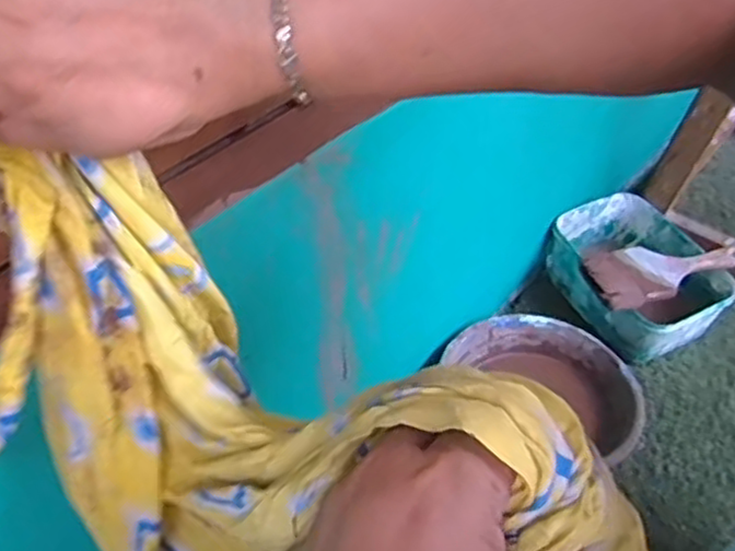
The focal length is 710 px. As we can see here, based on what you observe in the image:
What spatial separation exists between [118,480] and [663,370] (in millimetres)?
717

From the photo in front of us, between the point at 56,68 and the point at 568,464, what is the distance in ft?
0.70

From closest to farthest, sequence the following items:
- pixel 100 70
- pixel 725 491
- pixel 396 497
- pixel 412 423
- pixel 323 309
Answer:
pixel 396 497
pixel 412 423
pixel 100 70
pixel 323 309
pixel 725 491

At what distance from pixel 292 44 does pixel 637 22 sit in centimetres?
12.6

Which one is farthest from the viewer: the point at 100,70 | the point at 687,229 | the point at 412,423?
the point at 687,229

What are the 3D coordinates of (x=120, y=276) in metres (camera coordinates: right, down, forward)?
(-0.117, 0.000, 0.330)

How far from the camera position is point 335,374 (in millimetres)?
637

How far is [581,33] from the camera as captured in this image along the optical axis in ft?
0.89

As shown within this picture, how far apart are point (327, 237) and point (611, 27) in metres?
0.29

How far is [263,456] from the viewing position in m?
0.31

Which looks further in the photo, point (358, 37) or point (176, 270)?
point (176, 270)

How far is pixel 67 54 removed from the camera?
24.2 cm

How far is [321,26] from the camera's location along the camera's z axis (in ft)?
0.86

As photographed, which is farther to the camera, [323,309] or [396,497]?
[323,309]

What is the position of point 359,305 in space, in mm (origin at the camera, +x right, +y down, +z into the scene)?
(-8, 26, 609)

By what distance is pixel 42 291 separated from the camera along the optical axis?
0.31 m

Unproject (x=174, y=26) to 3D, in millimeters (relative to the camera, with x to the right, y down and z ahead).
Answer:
(-70, -91, 256)

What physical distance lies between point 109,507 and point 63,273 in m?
0.12

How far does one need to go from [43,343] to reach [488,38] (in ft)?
0.77

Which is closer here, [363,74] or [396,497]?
[396,497]

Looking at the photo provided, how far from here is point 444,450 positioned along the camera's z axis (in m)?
0.20

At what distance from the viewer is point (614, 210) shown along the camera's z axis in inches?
38.61

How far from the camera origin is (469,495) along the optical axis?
0.20m
